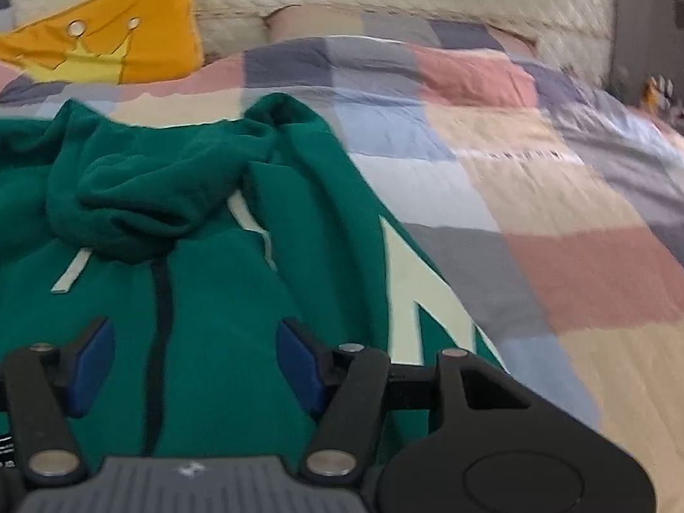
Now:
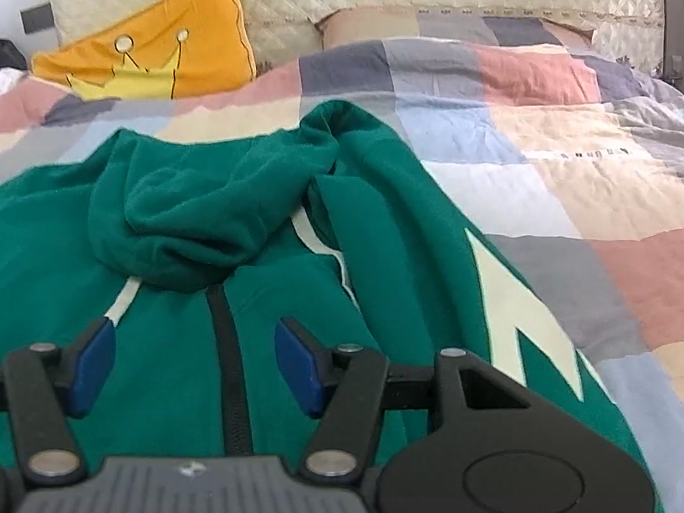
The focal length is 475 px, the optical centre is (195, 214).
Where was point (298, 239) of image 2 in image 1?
[232, 217]
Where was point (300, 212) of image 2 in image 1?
[235, 194]
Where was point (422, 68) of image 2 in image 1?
[362, 66]
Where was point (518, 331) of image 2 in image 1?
[419, 306]
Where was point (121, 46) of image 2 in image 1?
[74, 31]
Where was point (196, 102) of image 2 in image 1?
[142, 88]
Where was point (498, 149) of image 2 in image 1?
[428, 146]
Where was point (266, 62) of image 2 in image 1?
[213, 52]
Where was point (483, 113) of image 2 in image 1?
[417, 111]
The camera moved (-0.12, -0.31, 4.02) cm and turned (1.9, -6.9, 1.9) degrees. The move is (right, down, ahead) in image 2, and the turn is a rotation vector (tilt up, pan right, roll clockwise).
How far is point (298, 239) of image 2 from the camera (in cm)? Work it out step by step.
Match in image 1: (232, 217)
Lens distortion: small
With the camera's turn undone = (232, 217) rotated by (-1.9, 6.9, -1.9) degrees = (291, 231)
Shift in y = 231 - 239 = -8 px, too small to triangulate
Depth by eye ≈ 35.1 cm
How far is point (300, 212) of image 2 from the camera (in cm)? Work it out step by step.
Match in image 1: (235, 194)
Lens distortion: small
With the camera's turn undone = (235, 194) rotated by (-1.9, 6.9, -1.9) degrees = (293, 207)
Shift in x = 293 - 300 = -7 px, too small to triangulate
Depth by eye ≈ 37.3 cm
